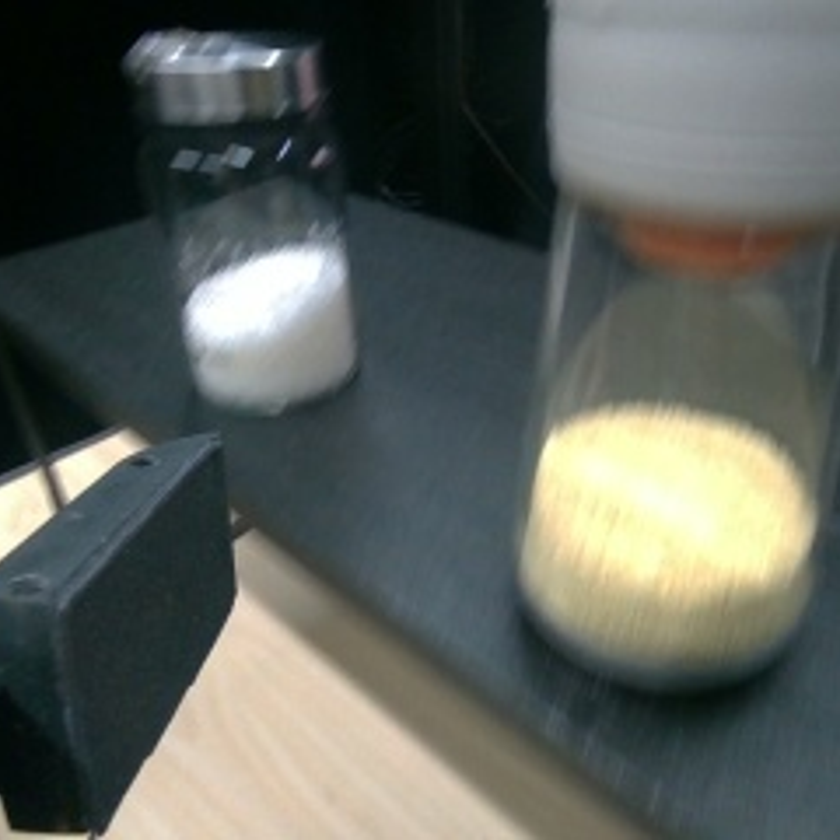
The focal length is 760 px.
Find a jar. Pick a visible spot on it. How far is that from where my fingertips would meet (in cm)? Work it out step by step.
Where the fingertips would meet: at (530, 478), depth ≈ 11.2 cm
Jar: at (243, 173), depth ≈ 20.1 cm
Ahead = object depth − fingertip depth = 20.1 − 11.2 = 8.9 cm
Right of the fingertips ≈ -6.9 cm
Down from the fingertips ≈ -7.4 cm
Distance = √(ahead² + right² + down²) = √(8.9² + (-6.9)² + (-7.4)²) = 13.5 cm
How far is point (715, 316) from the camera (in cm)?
11.9
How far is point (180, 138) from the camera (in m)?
0.194
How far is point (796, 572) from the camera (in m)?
0.143
